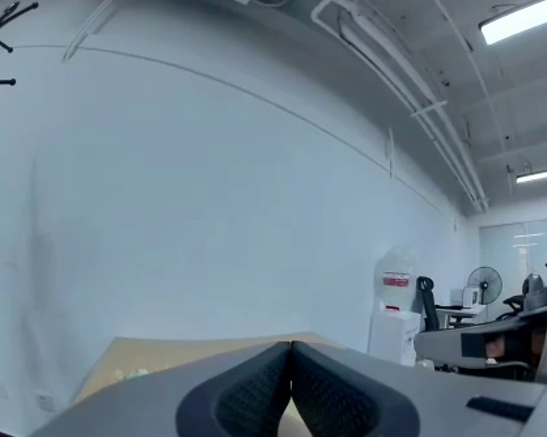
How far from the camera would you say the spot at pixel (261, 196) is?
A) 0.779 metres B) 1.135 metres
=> B) 1.135 metres
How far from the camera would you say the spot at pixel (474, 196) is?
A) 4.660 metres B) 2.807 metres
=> B) 2.807 metres
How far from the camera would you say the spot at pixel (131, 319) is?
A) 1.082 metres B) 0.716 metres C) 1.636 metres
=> B) 0.716 metres
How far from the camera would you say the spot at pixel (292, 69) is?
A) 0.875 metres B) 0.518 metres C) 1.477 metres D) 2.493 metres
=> C) 1.477 metres
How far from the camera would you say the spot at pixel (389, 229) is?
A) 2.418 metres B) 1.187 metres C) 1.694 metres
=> C) 1.694 metres
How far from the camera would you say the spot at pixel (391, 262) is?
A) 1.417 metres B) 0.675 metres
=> A) 1.417 metres
